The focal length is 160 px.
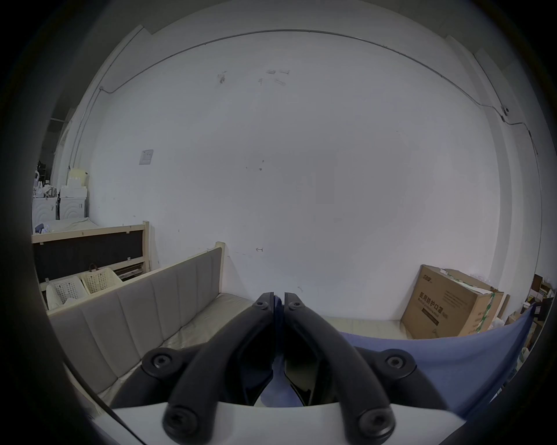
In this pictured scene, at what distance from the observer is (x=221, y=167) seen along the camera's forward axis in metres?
1.114

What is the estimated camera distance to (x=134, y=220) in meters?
1.286

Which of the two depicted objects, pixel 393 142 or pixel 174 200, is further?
pixel 174 200

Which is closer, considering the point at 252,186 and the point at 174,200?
the point at 252,186

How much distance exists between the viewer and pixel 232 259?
1.139 meters

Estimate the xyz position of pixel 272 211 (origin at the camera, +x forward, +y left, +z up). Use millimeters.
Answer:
(1078, 41, 75)

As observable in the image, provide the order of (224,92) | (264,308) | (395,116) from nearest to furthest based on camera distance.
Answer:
(264,308) → (395,116) → (224,92)

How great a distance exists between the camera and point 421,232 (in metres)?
0.915

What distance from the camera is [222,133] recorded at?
1099mm

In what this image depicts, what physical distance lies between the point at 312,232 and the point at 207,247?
0.774 metres

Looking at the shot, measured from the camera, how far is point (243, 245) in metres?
1.121

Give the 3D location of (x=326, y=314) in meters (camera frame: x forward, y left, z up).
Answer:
(1.054, -0.346, -0.672)

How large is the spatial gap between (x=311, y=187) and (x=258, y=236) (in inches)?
18.80

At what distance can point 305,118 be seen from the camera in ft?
3.284

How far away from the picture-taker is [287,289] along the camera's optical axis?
108.9 centimetres

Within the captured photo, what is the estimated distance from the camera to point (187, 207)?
1.175m

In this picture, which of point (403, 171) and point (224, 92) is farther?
point (224, 92)

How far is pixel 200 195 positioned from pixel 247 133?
0.587 meters

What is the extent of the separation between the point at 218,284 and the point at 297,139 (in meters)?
1.156

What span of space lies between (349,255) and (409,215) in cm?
54.0

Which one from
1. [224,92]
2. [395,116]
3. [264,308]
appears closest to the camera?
[264,308]

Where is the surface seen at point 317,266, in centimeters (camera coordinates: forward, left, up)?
(105.2, -25.5, -28.9)

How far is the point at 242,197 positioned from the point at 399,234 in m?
1.132
